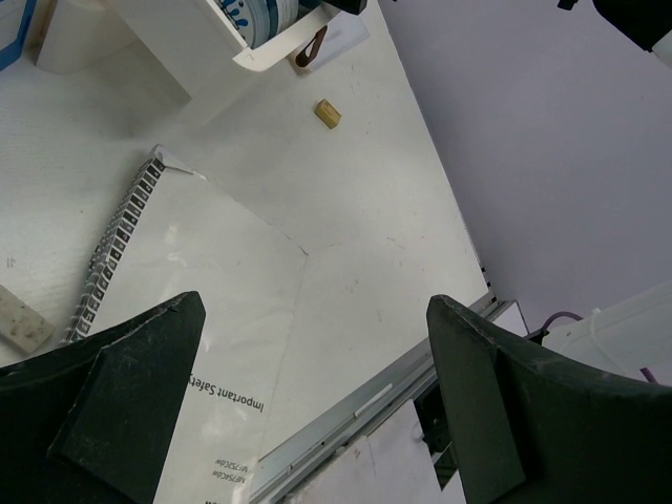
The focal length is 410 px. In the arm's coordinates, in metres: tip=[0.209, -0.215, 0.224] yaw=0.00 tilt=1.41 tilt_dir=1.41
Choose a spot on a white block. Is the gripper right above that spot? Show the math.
White block: at (21, 320)
Where the gripper would land: (111, 375)
Offset right in the image ≈ -0.061 m
Offset up in the image ≈ 0.023 m
Image right, in the arm's axes = (cos(yaw), sin(yaw)) = (cos(0.00), sin(0.00)) = (1.000, 0.000)
Image up, in the arm's axes = (-sin(yaw), cos(yaw)) = (0.000, 1.000)
Move = offset right × image right + offset up × image up = -0.061 × (1.000, 0.000) + 0.023 × (0.000, 1.000) = (-0.061, 0.023) m
Target = tip + move = (0.209, -0.215) + (-0.061, 0.023) = (0.148, -0.192) m
Distance to move = √((-0.061)² + 0.023²) = 0.065 m
Lined up (within 0.02 m)? 0.065 ≥ 0.02, so no
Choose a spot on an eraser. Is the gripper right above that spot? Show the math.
Eraser: at (330, 113)
Where the gripper would land: (111, 375)
Offset right in the image ≈ 0.177 m
Offset up in the image ≈ 0.345 m
Image right, in the arm's axes = (cos(yaw), sin(yaw)) = (cos(0.00), sin(0.00)) = (1.000, 0.000)
Image up, in the arm's axes = (-sin(yaw), cos(yaw)) = (0.000, 1.000)
Move = offset right × image right + offset up × image up = 0.177 × (1.000, 0.000) + 0.345 × (0.000, 1.000) = (0.177, 0.345) m
Target = tip + move = (0.209, -0.215) + (0.177, 0.345) = (0.386, 0.130) m
Distance to move = √(0.177² + 0.345²) = 0.388 m
Lined up (within 0.02 m)? 0.388 ≥ 0.02, so no
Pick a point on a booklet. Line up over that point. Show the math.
Booklet: at (236, 305)
Where the gripper would land: (111, 375)
Offset right in the image ≈ 0.083 m
Offset up in the image ≈ 0.069 m
Image right, in the arm's axes = (cos(yaw), sin(yaw)) = (cos(0.00), sin(0.00)) = (1.000, 0.000)
Image up, in the arm's axes = (-sin(yaw), cos(yaw)) = (0.000, 1.000)
Move = offset right × image right + offset up × image up = 0.083 × (1.000, 0.000) + 0.069 × (0.000, 1.000) = (0.083, 0.069) m
Target = tip + move = (0.209, -0.215) + (0.083, 0.069) = (0.292, -0.146) m
Distance to move = √(0.083² + 0.069²) = 0.108 m
Lined up before the move (within 0.02 m)? 0.108 ≥ 0.02, so no
